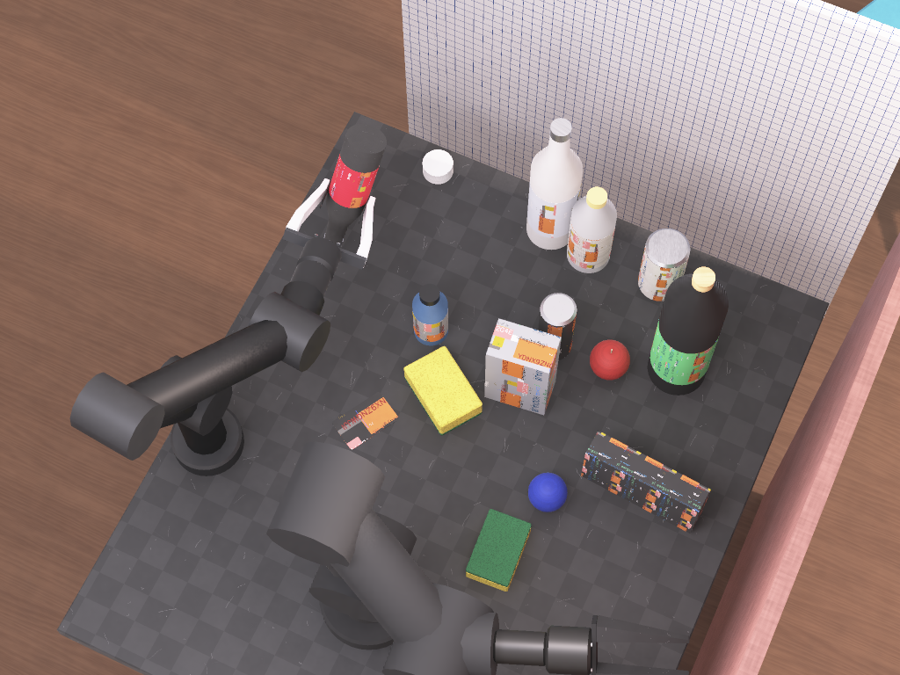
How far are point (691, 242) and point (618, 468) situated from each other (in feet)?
2.539

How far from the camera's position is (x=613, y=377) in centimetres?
245.1

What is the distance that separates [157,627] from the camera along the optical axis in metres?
2.334

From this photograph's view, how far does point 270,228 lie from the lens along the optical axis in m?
3.592

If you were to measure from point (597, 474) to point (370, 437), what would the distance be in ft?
1.114

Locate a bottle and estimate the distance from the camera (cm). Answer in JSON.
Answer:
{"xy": [430, 315], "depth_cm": 242.0}

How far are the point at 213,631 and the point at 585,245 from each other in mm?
782

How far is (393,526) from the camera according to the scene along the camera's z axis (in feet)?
7.060

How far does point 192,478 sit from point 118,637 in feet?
0.828

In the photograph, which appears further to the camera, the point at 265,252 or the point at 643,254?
the point at 265,252

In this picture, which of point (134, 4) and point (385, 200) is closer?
point (385, 200)

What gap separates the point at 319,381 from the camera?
2.485m

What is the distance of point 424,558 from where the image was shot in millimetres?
2372

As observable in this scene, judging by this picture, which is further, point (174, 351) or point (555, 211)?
point (174, 351)

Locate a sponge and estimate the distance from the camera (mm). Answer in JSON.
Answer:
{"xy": [498, 550], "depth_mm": 2343}

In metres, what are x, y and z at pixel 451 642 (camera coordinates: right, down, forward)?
(0.002, 0.369, 2.006)

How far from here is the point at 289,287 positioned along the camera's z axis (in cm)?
229.3

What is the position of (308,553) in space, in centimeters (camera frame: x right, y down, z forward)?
(-16.9, 25.9, 198.7)

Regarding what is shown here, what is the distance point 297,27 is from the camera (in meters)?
3.805
